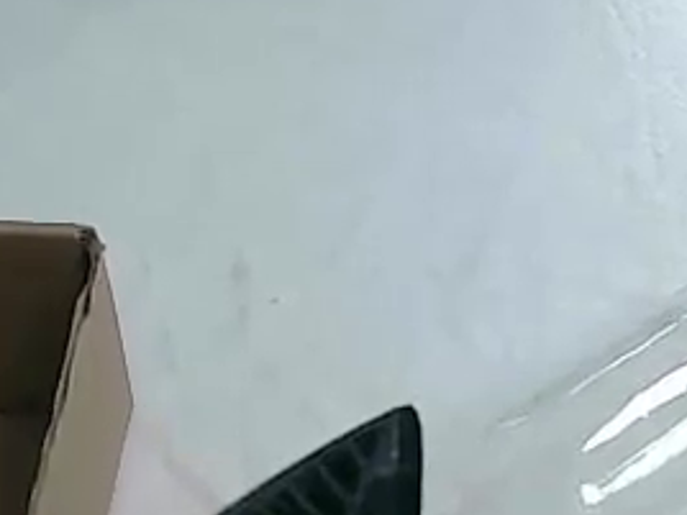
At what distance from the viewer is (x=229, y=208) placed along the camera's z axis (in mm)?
295

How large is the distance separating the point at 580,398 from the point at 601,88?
0.114 m

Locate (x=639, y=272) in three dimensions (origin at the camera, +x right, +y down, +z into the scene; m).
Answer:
(0.073, 0.004, 0.280)

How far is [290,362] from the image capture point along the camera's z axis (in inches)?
10.32

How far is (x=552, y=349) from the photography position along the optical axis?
0.263 m

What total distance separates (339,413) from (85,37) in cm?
15.1

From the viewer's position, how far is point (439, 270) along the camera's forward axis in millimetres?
281

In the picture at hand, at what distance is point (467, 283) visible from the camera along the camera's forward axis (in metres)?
0.278

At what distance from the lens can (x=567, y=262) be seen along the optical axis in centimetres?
28.3

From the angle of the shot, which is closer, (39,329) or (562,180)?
(39,329)

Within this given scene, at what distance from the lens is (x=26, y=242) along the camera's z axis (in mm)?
223

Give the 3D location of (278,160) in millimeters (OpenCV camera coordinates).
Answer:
(-17, -25, 308)

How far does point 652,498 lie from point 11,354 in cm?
13.6

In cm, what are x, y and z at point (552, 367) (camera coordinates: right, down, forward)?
(4.7, 2.5, 26.0)

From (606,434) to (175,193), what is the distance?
4.90 inches

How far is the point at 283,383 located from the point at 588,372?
69mm

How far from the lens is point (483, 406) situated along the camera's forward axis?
9.95 inches

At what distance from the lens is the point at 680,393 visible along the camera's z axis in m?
0.254

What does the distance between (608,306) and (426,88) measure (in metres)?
0.092

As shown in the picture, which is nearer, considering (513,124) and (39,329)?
(39,329)
